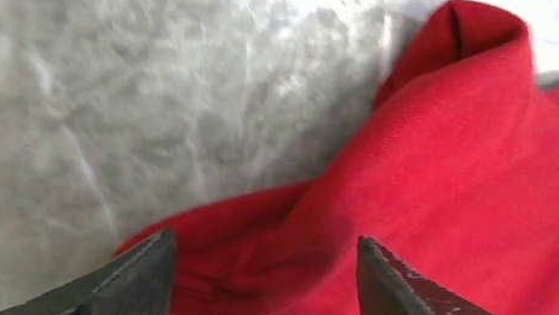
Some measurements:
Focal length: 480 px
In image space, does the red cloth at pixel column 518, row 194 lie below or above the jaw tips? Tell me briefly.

The red cloth at pixel column 518, row 194 appears above the jaw tips in the 2D image.

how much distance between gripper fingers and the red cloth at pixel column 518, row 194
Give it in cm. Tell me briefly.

Around 19.7 cm, I'd say.

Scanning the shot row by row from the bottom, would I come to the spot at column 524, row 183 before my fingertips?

No.

